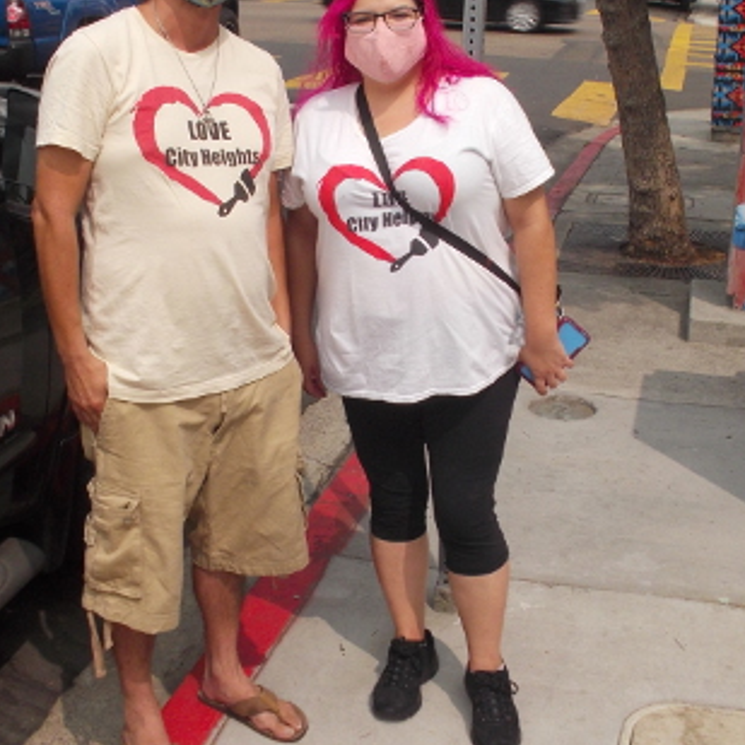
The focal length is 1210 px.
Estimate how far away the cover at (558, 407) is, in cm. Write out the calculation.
Endpoints: (528, 409), (595, 406)
Physical span ≈ 25.4 cm
Span in pixels = √((595 - 528)² + (409 - 406)²) = 67 px
Depth = focal length × physical span / span in pixels = 1210 × 25.4 / 67 = 458.7 cm
